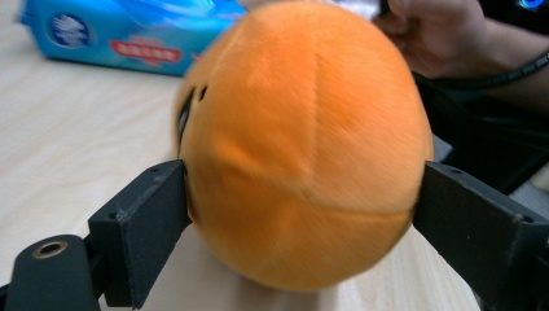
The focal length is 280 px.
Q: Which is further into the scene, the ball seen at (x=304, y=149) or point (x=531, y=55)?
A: point (x=531, y=55)
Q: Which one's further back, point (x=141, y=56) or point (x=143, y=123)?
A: point (x=141, y=56)
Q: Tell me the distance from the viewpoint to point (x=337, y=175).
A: 0.088 meters
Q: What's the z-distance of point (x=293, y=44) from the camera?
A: 0.079 meters
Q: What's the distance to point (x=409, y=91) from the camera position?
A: 0.082 meters
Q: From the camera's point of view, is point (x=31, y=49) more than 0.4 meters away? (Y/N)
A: N
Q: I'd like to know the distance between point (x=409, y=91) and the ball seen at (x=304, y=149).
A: 0.035 meters
